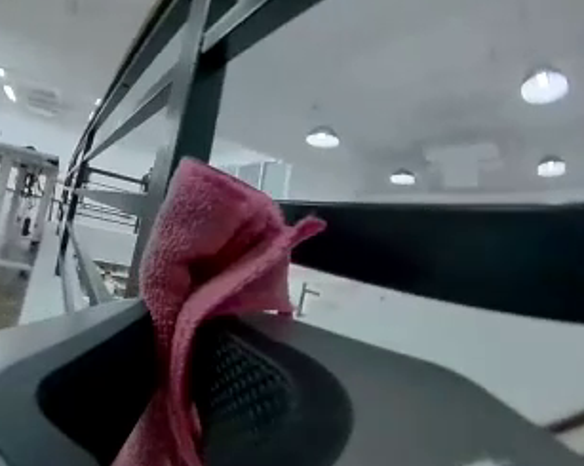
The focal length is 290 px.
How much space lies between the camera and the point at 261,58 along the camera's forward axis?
3863 millimetres

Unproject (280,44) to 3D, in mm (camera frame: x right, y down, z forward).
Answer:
(1, -2613, 3581)

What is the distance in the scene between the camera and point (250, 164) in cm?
686.6

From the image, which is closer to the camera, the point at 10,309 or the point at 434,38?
the point at 10,309

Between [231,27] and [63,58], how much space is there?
4427 millimetres

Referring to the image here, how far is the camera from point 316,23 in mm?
3173

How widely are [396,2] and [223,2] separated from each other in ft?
12.08

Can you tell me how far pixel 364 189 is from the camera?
7.39 metres

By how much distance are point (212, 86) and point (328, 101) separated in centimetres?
520.3

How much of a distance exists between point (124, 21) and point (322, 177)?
501.4 centimetres

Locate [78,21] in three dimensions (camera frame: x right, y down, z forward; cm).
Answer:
(-277.2, -290.3, 246.8)

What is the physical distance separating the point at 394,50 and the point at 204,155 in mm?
4322

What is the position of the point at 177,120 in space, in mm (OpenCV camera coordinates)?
(-97, -98, 225)

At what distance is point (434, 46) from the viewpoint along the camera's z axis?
3375mm

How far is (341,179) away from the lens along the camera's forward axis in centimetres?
687.6

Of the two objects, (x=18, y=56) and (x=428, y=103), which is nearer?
(x=18, y=56)

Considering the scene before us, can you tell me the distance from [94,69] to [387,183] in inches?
253.79

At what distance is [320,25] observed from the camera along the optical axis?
3.19 metres

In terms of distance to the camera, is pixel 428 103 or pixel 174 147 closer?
pixel 174 147

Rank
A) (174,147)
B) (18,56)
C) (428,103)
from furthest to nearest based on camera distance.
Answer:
(428,103) > (18,56) > (174,147)

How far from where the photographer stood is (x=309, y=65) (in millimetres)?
4003

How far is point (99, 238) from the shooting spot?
10.574 feet

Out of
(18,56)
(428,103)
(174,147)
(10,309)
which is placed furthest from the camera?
(428,103)
